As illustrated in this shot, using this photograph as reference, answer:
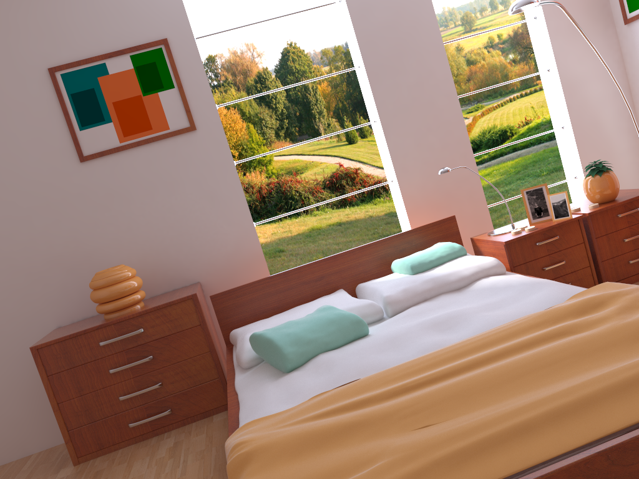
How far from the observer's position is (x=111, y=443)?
2.71 meters

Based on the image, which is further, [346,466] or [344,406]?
[344,406]

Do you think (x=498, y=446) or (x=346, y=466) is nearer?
(x=498, y=446)

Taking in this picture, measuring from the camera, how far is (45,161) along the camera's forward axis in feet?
9.73

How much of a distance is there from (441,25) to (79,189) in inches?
147

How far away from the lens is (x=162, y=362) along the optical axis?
273cm

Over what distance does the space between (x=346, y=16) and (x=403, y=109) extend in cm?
64

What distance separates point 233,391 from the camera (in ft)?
7.18

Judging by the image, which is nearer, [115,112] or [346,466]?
[346,466]

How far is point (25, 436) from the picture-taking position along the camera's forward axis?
303cm

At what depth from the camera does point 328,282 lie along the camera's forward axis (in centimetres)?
301

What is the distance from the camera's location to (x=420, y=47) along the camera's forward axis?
10.8 ft

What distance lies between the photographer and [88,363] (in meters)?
2.67

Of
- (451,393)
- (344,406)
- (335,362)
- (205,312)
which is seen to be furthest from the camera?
(205,312)

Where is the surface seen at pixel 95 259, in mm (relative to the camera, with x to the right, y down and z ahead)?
(-1228, 108, 3038)

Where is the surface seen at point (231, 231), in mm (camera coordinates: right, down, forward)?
(-504, -44, 3157)

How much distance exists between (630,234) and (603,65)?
50.7 inches

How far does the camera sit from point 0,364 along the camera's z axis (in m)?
2.98

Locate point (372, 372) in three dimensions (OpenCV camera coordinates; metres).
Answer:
(0.18, 0.45, 1.88)

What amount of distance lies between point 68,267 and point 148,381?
81 cm

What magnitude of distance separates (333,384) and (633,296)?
993mm

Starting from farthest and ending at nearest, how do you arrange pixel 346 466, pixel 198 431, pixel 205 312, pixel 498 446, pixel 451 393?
pixel 205 312
pixel 198 431
pixel 451 393
pixel 346 466
pixel 498 446

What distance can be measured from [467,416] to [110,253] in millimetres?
2303
